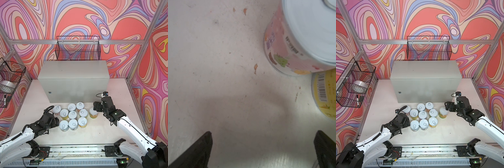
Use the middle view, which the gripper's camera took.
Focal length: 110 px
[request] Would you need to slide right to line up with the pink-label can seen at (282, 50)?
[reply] yes
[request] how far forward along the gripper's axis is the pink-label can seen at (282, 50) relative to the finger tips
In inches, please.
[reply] approx. 1.1 in
